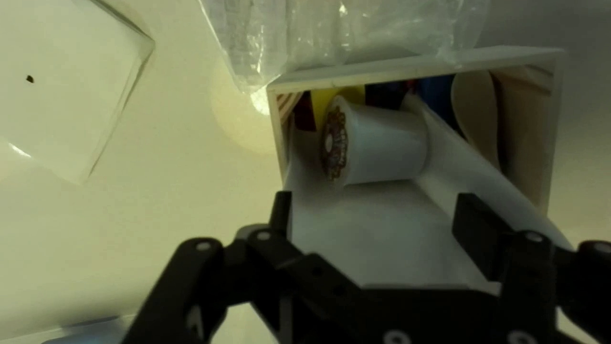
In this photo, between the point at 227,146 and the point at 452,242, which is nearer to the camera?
the point at 452,242

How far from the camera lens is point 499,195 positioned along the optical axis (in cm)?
14.8

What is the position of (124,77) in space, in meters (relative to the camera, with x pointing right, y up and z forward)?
(-0.118, 0.062, 0.225)

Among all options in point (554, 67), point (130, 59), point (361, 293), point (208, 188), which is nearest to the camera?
point (361, 293)

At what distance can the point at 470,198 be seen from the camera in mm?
152

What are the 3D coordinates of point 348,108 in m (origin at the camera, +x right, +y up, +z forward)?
(0.020, 0.032, 0.171)

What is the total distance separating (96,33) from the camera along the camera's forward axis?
0.709 ft

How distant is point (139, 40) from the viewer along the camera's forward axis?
8.48 inches

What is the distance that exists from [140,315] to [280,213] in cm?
6.4

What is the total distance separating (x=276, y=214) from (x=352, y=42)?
0.12 meters

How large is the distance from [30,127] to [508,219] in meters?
0.30

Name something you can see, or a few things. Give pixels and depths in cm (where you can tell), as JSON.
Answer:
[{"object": "pale spoon", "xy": [475, 110], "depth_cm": 21.0}, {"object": "white pod", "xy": [382, 143], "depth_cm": 16.9}, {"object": "box", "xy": [520, 56], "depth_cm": 15.8}, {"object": "clear plastic bag", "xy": [353, 29]}, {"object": "square white napkin", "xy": [71, 91], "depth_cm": 23.3}]

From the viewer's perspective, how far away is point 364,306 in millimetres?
78

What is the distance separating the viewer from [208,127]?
237 millimetres

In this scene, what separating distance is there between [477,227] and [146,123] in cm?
21.1

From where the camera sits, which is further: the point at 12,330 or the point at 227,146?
the point at 12,330

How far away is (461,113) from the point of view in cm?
20.9

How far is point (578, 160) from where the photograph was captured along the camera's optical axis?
0.23 metres
